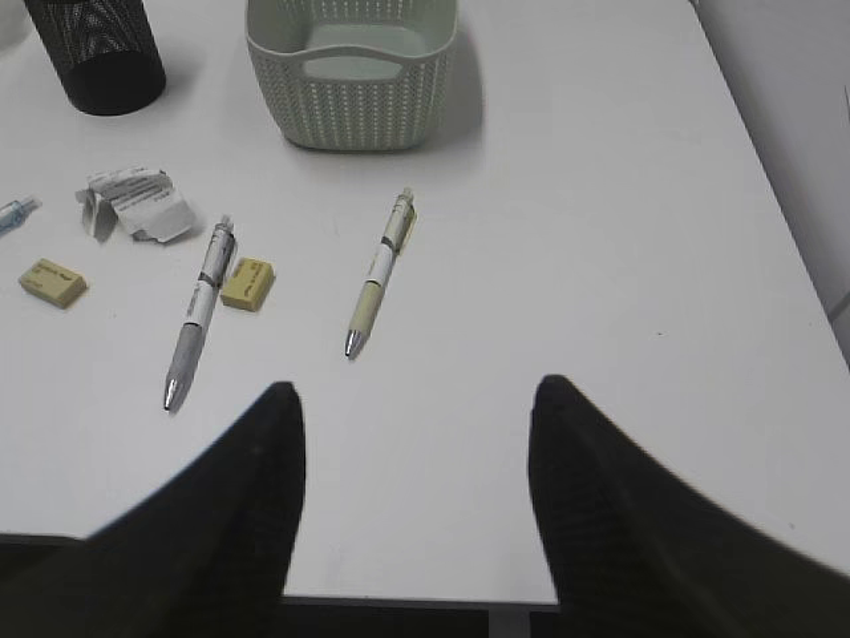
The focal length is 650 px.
Relative to the gripper, the pen at (x=193, y=332) is on the left.
Lining up the fingers on the basket at (x=352, y=72) means moving them 0.041 meters left and 0.025 meters up.
In the gripper's forward direction, the gap from the tips to the pen at (x=193, y=332) measures 0.245 meters.
Relative to the end effector, the eraser at (x=51, y=282) falls on the left.
Looking through the camera, the basket at (x=352, y=72) is about 0.463 meters away.
